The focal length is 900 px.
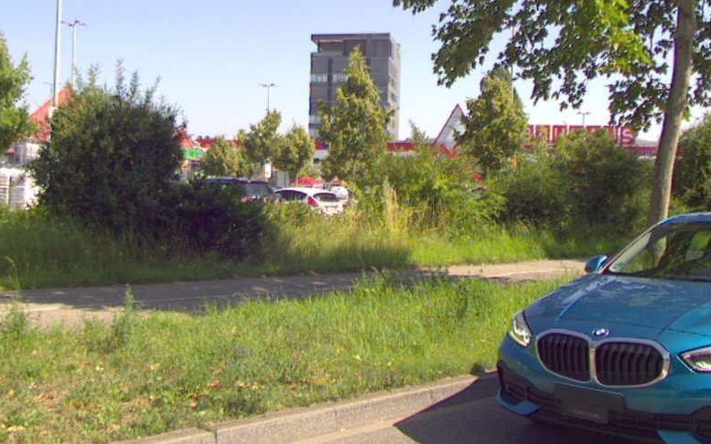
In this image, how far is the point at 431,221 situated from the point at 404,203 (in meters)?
1.29

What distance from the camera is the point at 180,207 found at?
16785 mm

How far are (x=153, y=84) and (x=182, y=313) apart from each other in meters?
7.86

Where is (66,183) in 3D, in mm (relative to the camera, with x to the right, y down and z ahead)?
(-5223, -668, 15678)

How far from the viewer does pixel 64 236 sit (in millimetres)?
14608

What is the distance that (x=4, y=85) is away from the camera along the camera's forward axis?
3356cm

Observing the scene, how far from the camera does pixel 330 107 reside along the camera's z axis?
31407mm

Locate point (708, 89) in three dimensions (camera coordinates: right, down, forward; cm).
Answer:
(569, -209, 1545)

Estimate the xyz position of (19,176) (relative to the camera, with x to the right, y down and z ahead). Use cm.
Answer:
(-623, -80, 1599)

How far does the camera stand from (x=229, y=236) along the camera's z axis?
1683cm

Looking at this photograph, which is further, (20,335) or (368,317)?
(368,317)

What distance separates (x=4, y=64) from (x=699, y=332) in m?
33.6

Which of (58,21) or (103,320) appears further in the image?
(58,21)

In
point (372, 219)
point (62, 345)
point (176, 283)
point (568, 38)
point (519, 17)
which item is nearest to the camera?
point (62, 345)

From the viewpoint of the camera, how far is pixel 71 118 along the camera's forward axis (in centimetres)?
1591

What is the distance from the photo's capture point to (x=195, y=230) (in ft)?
55.4

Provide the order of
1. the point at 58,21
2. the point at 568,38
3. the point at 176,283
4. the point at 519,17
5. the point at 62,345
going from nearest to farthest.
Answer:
the point at 62,345 → the point at 568,38 → the point at 176,283 → the point at 519,17 → the point at 58,21

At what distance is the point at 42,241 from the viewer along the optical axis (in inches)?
566

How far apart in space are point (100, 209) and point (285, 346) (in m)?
9.19

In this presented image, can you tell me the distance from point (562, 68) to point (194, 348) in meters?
11.6

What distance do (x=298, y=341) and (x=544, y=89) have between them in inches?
420

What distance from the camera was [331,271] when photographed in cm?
1702

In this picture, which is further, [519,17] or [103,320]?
[519,17]
